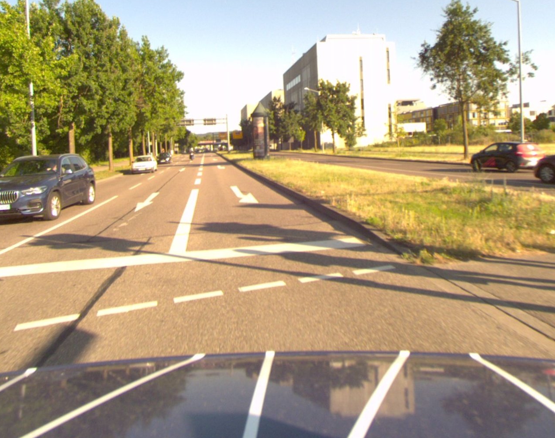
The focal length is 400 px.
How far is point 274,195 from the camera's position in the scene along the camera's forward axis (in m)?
12.6

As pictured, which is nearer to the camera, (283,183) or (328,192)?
(328,192)

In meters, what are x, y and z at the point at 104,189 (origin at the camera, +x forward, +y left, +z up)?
(19.46, 8.57, 1.48)

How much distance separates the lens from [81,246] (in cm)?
762

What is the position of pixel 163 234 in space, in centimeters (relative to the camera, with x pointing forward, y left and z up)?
(828, 236, -29)

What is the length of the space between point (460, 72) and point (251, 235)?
2521cm

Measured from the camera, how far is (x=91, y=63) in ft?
68.7

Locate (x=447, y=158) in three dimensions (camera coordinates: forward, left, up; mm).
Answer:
(28412, -12172, 4425)

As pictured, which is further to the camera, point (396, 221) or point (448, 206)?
point (448, 206)

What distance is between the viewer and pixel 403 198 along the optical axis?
9436mm

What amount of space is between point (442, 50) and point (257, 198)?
1951cm

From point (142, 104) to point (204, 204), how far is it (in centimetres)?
3316

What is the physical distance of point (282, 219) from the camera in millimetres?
8433

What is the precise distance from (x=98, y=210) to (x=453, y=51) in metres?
25.1

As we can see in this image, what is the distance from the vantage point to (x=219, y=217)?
993cm

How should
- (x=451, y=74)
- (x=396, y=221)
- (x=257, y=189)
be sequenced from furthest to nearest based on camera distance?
1. (x=451, y=74)
2. (x=257, y=189)
3. (x=396, y=221)

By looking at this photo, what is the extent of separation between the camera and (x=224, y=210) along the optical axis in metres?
10.9

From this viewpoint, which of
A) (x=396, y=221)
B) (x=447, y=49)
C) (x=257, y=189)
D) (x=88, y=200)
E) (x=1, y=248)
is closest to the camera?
(x=396, y=221)

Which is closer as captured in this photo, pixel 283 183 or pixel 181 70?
pixel 283 183

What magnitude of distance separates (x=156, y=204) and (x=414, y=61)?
23.1m

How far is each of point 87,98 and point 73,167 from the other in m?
13.3

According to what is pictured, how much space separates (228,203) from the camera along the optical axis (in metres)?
12.2

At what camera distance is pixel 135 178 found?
87.3 ft
